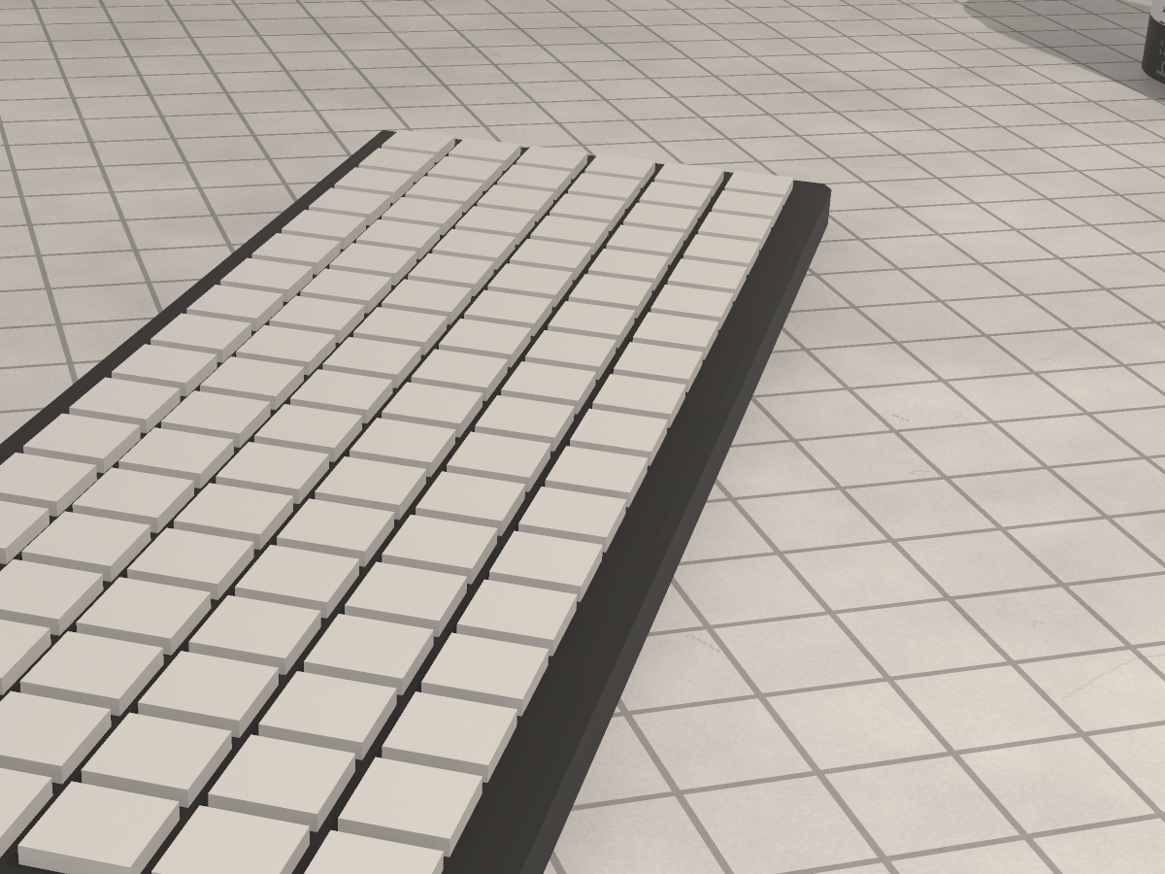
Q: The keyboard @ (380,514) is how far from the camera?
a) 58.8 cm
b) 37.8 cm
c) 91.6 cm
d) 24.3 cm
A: b
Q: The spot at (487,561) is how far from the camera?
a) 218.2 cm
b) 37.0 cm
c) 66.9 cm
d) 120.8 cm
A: b
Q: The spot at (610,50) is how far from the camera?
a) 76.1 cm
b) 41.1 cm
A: a
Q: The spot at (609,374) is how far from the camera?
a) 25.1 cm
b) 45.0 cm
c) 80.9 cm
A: b
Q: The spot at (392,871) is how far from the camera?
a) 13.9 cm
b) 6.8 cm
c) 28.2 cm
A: c
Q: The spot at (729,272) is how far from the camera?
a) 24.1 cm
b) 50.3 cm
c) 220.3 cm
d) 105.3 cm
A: b
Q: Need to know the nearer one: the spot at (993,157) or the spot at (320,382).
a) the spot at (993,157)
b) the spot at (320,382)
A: b
